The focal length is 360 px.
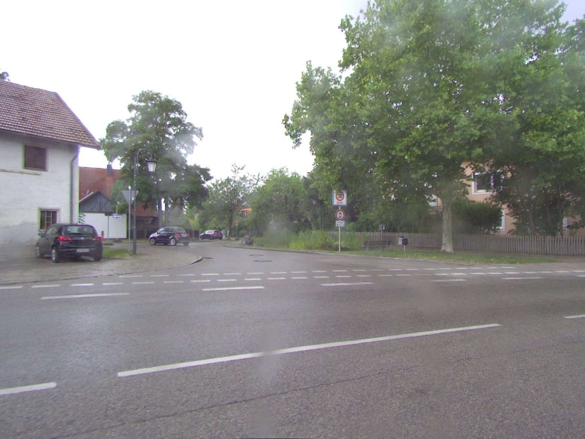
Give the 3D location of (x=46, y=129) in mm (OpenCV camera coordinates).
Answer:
(-11415, -4015, 16178)

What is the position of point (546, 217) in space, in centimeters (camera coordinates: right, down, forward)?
(1392, -10, 2058)

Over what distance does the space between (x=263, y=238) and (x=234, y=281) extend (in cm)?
2019

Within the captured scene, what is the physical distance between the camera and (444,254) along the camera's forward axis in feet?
54.6

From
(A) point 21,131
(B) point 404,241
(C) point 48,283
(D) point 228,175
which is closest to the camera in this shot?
(C) point 48,283

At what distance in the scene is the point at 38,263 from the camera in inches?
442

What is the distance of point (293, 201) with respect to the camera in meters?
56.9

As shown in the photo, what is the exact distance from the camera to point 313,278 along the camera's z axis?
9.43m

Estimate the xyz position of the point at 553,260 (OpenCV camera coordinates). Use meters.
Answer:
(10.81, 1.62, 15.52)

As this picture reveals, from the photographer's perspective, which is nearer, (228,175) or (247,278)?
(247,278)

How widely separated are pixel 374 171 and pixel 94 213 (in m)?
32.8

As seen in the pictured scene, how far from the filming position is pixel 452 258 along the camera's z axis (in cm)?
1576

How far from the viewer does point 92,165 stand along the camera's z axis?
47337mm

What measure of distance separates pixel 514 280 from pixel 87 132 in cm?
1914

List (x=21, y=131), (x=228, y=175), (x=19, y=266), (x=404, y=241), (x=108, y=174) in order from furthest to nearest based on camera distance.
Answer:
(x=108, y=174), (x=228, y=175), (x=404, y=241), (x=21, y=131), (x=19, y=266)

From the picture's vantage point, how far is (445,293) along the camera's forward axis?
7.91 metres

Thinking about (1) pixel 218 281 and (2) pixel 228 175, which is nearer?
(1) pixel 218 281

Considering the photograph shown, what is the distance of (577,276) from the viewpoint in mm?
11119

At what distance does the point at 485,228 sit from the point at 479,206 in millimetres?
1403

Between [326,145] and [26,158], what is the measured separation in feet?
45.4

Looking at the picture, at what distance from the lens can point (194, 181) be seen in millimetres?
35827

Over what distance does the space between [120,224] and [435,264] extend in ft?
116

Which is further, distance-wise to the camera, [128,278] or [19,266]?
[19,266]
